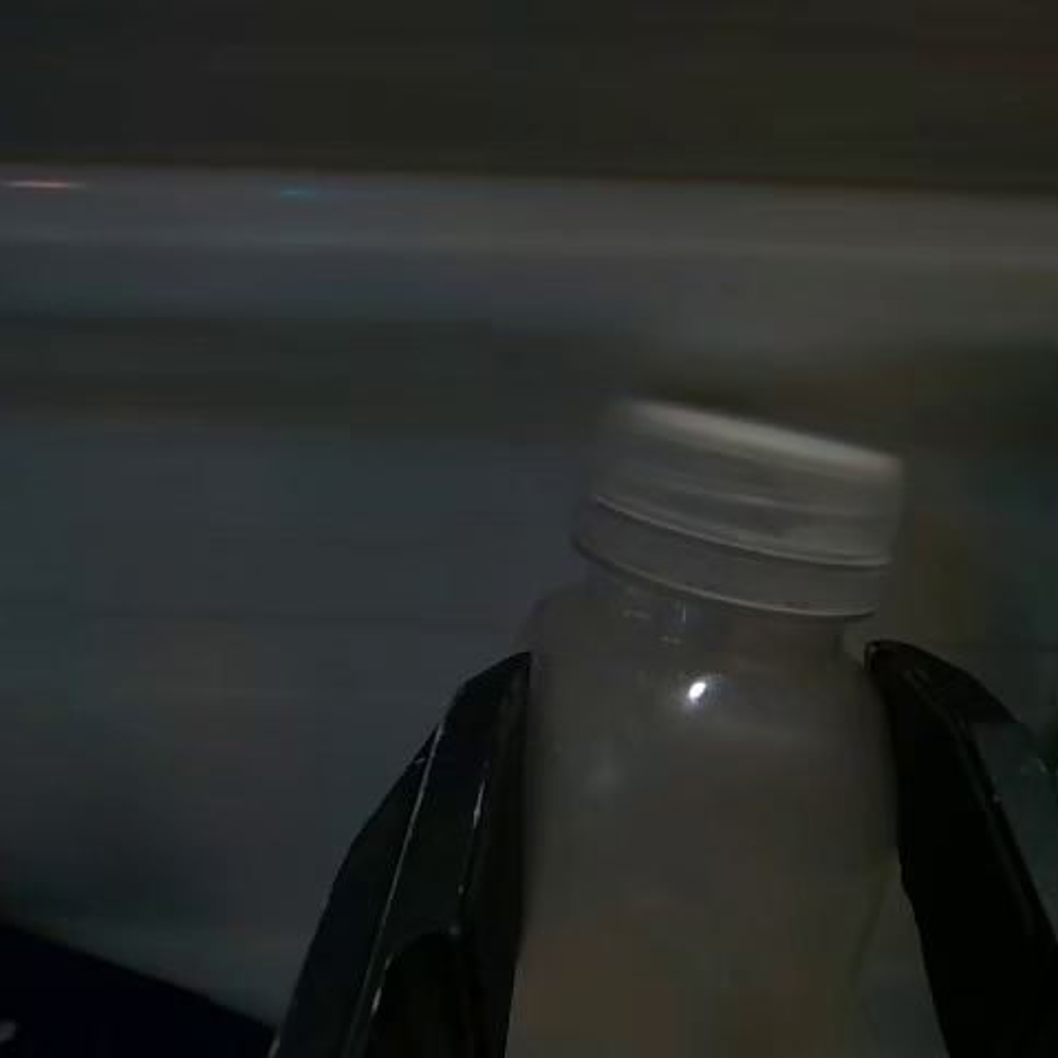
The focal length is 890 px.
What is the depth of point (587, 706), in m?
0.092
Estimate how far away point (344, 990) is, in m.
0.063
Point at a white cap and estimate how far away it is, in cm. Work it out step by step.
Location: (713, 505)
Opposite edges: (593, 478), (888, 543)
Apparent size = √((888 − 593)² + (543 − 478)²) = 302 px
True size ≈ 3.1 cm
Distance from the camera = focal length × true size / apparent size = 890 × 3.1 / 302 = 9.1 cm
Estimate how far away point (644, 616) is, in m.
0.091
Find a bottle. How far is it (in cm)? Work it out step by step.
Location: (708, 843)
Opposite edges: (531, 727), (886, 744)
Apparent size = √((886 − 531)² + (744 − 727)²) = 355 px
True size ≈ 3.8 cm
Distance from the camera = focal length × true size / apparent size = 890 × 3.8 / 355 = 9.5 cm
